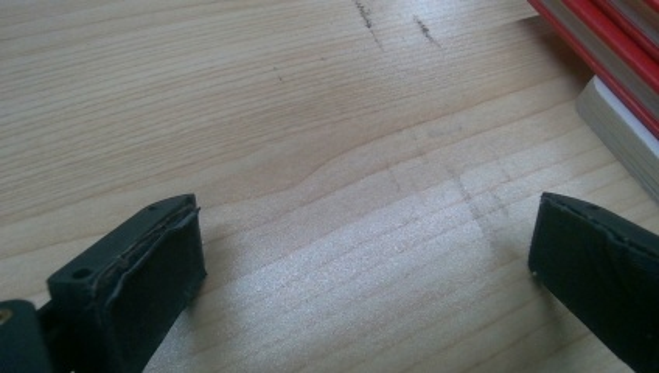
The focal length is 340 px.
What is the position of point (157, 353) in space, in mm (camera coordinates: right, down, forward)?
(-45, 44, 88)

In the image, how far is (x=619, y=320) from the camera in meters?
0.063

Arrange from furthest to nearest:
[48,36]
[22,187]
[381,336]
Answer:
[48,36] > [22,187] > [381,336]

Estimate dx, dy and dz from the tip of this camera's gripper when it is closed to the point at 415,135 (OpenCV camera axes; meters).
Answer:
(0.019, -0.024, 0.003)

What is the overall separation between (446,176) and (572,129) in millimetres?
50

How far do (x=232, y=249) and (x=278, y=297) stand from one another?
20 mm

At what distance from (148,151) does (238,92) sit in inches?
1.49

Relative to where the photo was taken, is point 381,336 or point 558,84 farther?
point 558,84

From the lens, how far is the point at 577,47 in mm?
118

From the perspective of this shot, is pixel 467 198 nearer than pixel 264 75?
Yes

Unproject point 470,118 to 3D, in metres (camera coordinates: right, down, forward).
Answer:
(0.050, -0.024, 0.119)

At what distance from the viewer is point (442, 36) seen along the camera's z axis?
137mm

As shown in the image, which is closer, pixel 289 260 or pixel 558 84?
pixel 289 260

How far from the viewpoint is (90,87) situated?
0.417ft

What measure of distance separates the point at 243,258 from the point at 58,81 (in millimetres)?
105

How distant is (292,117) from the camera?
120 millimetres

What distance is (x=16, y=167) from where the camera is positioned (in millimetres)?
112

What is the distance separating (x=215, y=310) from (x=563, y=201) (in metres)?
0.092

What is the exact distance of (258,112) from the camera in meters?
0.121

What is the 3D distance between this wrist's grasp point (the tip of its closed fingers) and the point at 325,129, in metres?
0.029

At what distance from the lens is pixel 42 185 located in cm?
10.9

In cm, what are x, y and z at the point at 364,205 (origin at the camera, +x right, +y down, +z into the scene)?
(1.1, 0.6, 10.5)

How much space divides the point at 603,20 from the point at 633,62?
1.8cm

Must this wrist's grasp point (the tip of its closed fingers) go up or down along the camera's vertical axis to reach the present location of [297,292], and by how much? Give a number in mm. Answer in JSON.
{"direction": "down", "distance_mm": 23}

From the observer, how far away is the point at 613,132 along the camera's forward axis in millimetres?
110

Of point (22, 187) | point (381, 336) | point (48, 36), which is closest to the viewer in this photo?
point (381, 336)

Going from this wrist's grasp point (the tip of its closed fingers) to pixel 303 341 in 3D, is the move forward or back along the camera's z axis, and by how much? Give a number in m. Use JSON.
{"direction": "back", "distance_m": 0.024}
